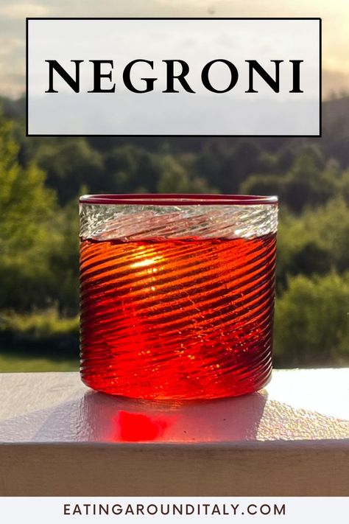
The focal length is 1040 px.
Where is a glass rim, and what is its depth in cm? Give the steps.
Position in the image: (177, 199)
Edge pixels: (79, 199), (277, 199)
Size in pixels = 277 - 79 = 198 px
Physical size ≈ 8.6 cm
Depth = focal length * physical size / size in pixels = 1040 * 8.6 / 198 = 45.2 cm
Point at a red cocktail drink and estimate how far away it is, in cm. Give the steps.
Position in the image: (176, 298)
Edge pixels: (167, 397), (186, 197)
Size in pixels = sqrt((186 - 167)^2 + (397 - 197)^2) = 201 px
Physical size ≈ 8.5 cm
Depth = focal length * physical size / size in pixels = 1040 * 8.5 / 201 = 44.0 cm
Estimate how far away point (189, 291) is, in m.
0.437
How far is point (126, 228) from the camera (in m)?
0.442
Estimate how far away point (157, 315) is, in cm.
43.8
